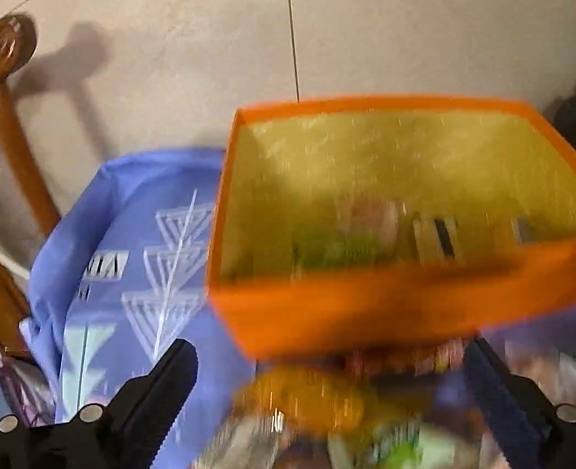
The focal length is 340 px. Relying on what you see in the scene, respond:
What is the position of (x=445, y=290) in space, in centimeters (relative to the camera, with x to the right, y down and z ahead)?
(9.6, 3.4, 18.8)

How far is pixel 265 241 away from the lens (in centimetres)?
35.2

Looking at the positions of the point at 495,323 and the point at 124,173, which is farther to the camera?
the point at 124,173

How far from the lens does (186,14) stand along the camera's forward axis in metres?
0.324

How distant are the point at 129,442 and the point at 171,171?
43.2 cm

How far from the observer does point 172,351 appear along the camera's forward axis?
0.097 m

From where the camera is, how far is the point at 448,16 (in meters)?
0.326

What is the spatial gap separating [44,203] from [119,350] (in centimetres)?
18.9

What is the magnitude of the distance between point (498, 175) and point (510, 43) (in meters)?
0.201

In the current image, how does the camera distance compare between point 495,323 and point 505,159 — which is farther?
point 505,159

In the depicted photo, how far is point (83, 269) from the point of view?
1.172 feet

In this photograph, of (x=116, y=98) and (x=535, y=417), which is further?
(x=116, y=98)

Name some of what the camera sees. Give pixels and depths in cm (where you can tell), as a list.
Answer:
- cracker pack (436, 241): 30.2 cm
- orange box (390, 307): 19.9 cm
- blue printed cloth (126, 274): 35.3 cm
- carved wooden chair (9, 48)
- yellow-green packet (329, 249): 29.1 cm

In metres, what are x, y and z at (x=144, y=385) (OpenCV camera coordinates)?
(-0.041, 0.041, 0.081)

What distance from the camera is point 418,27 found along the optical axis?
34.3 cm

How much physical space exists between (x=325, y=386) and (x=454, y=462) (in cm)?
9.5

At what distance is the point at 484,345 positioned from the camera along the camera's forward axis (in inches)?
3.53

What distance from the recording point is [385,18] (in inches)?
13.27
